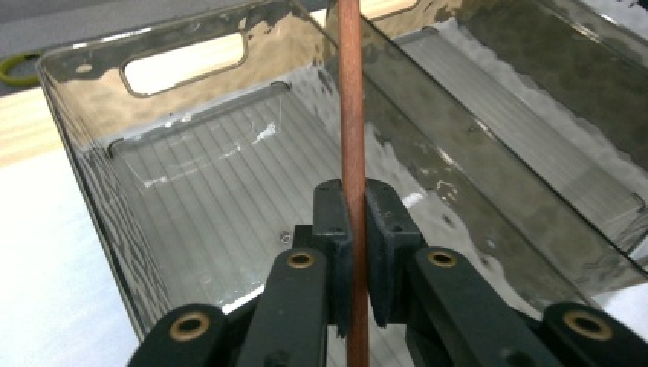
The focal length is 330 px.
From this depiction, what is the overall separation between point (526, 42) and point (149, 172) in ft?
1.070

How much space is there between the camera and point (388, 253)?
0.075 m

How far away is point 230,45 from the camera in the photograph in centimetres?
23.6

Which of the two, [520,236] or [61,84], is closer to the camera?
[520,236]

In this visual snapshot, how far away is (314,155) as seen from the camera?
251 mm

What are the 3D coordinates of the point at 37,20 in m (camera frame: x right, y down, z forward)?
(-1.080, -0.616, 1.244)

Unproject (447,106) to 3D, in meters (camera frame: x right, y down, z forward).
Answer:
(0.073, -0.046, 0.197)

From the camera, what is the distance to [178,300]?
188mm

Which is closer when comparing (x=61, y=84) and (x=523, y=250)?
(x=523, y=250)

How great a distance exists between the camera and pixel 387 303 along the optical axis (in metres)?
0.077

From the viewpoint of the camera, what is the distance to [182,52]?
222 millimetres

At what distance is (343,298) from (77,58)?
215mm

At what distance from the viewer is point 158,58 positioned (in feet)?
0.714

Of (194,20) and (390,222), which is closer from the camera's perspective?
(390,222)

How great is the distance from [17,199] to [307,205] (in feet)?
0.609

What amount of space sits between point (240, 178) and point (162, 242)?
65 mm

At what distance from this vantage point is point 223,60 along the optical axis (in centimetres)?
24.4
